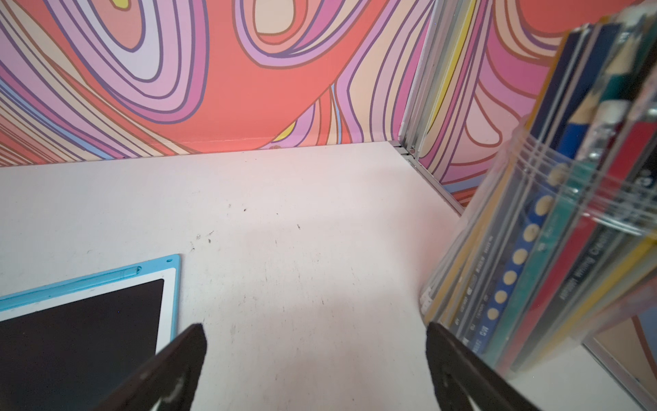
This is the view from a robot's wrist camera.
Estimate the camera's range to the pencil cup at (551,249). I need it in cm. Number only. 10.9
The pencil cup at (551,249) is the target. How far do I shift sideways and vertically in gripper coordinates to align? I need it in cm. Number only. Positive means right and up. [10.8, 2.2]
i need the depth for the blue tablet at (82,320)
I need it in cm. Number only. 17.9
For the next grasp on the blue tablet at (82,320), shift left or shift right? left
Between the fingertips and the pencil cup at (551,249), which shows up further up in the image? the pencil cup at (551,249)
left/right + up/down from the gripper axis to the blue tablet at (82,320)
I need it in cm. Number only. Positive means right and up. [-18.9, -6.7]
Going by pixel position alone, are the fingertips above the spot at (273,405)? yes
